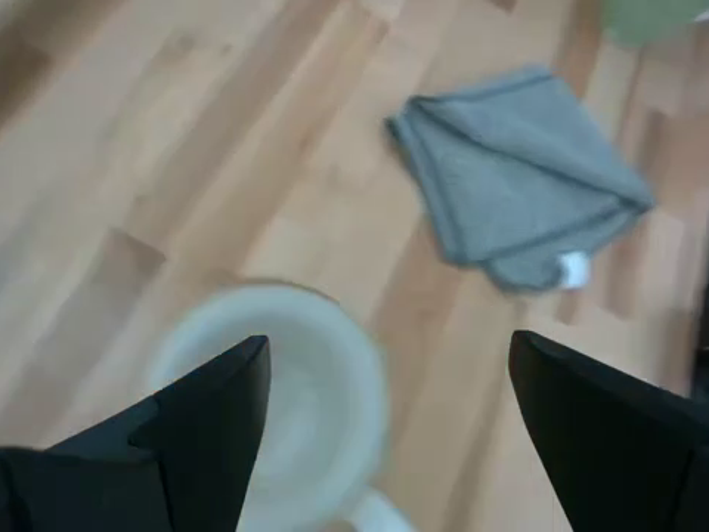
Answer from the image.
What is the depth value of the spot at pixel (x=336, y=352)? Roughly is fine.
Estimated at 0.30m.

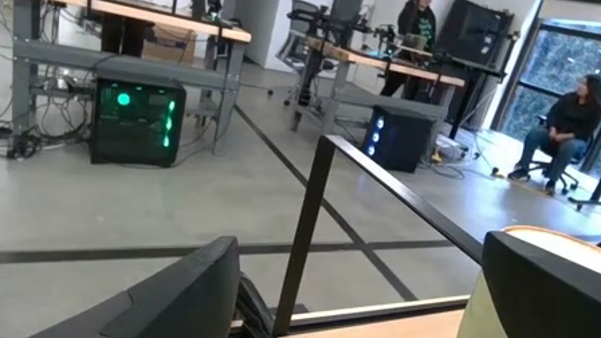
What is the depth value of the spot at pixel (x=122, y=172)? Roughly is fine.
Estimated at 2.38m.

